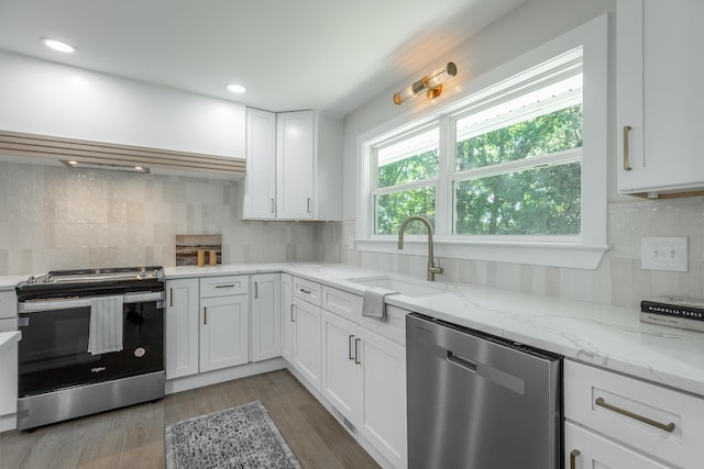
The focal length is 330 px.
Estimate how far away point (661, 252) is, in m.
1.218
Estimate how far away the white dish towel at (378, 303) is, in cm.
162.6
